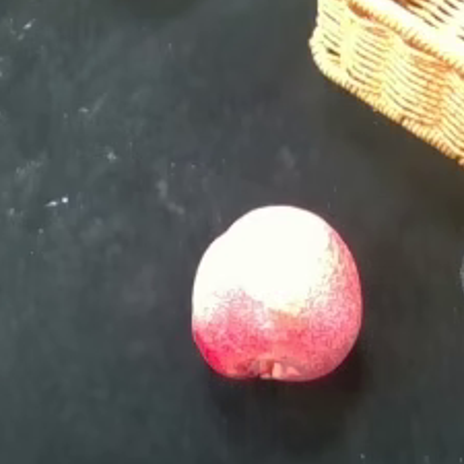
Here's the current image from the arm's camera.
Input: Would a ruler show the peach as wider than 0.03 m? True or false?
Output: True.
